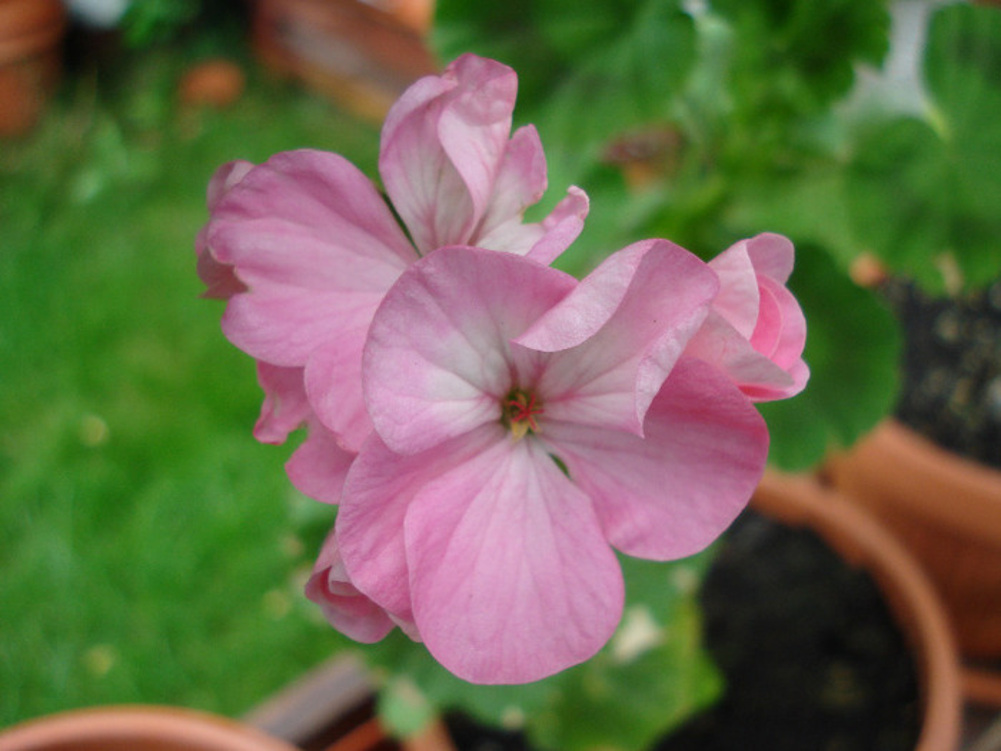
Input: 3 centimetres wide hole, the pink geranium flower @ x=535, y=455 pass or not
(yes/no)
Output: No
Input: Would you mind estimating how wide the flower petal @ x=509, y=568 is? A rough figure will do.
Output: Somewhere near 2 centimetres.
